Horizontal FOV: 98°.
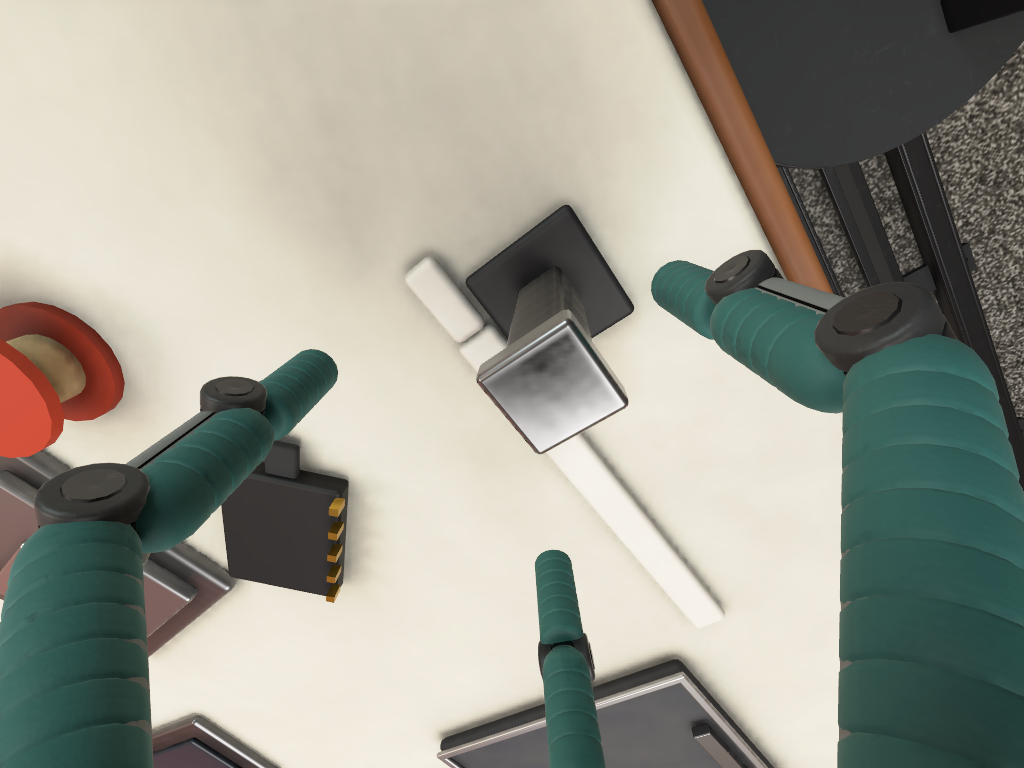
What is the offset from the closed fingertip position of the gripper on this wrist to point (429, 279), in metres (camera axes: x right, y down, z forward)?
(-0.037, -0.059, 0.030)

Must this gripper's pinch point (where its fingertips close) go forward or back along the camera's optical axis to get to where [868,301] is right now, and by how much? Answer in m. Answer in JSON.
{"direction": "back", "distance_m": 0.099}

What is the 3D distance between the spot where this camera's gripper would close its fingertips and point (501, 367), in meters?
0.06

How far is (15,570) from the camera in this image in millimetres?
67

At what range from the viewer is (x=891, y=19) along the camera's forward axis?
52.7 cm

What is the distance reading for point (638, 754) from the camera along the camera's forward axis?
0.35 metres

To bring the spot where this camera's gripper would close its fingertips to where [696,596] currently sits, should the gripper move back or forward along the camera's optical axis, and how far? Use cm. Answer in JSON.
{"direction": "forward", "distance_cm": 10.6}

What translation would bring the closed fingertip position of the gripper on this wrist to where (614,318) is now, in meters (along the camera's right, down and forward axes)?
(0.045, -0.042, 0.034)

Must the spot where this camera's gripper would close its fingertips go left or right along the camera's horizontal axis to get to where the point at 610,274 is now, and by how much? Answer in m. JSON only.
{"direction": "right", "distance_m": 0.042}

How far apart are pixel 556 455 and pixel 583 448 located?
0.047 ft

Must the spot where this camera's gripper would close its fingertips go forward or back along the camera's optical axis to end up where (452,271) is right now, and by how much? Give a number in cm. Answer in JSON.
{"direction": "forward", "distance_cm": 3.6}

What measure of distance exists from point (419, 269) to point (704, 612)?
26.3 cm

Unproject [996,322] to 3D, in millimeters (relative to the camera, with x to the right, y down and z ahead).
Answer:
(990, -126, 917)

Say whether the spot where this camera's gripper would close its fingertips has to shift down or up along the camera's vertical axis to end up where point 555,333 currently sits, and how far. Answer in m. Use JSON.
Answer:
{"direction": "up", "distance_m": 0.025}

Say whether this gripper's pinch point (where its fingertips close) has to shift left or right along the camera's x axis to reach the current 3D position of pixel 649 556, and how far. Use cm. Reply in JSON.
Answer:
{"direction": "right", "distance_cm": 7.9}

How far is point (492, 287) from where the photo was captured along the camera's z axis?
0.20 metres

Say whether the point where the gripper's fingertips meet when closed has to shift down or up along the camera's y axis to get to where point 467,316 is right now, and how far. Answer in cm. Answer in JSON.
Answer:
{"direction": "up", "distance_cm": 4.3}

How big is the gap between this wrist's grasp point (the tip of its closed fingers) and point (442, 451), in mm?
93

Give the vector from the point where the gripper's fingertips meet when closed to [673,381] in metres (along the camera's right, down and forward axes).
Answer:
(0.078, -0.014, 0.053)
